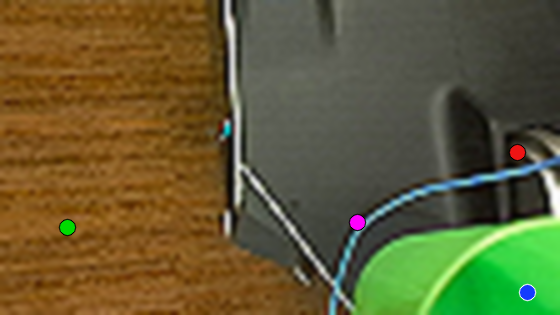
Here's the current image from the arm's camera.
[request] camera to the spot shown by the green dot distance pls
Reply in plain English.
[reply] Roughly 69.8cm.
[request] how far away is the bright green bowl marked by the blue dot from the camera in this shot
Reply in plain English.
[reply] About 17.1cm from the camera.
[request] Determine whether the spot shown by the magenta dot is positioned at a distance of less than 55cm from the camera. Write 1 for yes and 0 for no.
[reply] 1
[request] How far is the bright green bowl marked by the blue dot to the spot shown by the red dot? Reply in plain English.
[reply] Roughly 23.8cm.
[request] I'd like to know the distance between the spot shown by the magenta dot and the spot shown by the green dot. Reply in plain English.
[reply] Best guess: 48.7cm.
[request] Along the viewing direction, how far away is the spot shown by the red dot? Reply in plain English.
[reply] It's roughly 37.7cm from the lens.
